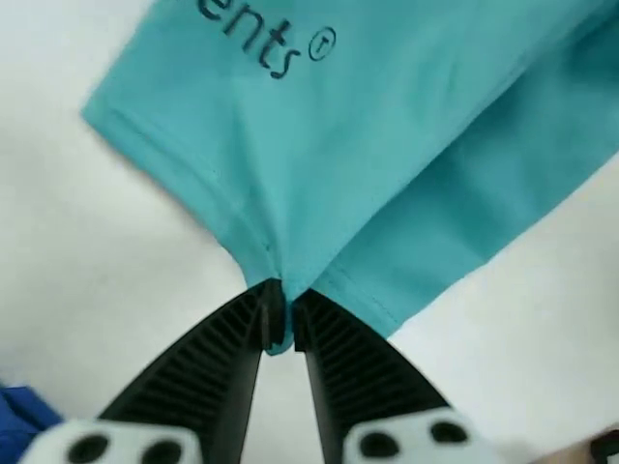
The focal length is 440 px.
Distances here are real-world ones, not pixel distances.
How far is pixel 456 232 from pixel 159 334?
0.15 metres

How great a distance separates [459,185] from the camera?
176 mm

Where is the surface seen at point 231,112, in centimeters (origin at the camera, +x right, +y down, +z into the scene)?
(-3.2, -4.9, 17.8)

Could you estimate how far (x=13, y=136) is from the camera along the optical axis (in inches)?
7.73

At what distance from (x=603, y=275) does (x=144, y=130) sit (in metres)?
0.20

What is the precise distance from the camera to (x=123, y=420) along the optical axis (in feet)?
0.26

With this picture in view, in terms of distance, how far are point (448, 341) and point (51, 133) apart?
203 millimetres

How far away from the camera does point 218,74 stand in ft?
0.58

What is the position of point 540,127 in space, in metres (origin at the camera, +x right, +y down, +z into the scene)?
(0.088, -0.041, 0.168)

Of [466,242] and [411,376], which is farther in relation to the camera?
[466,242]

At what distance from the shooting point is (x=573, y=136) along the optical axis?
16.8 centimetres

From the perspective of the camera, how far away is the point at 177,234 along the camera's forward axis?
202 mm

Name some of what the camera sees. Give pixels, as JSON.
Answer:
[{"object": "teal shirt", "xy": [387, 126]}]

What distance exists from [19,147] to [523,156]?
0.22 m

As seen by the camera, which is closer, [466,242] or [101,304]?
[466,242]

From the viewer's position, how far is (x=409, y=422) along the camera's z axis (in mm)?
78

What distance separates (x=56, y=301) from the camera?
0.722ft

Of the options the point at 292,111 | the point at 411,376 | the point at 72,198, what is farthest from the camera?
the point at 72,198
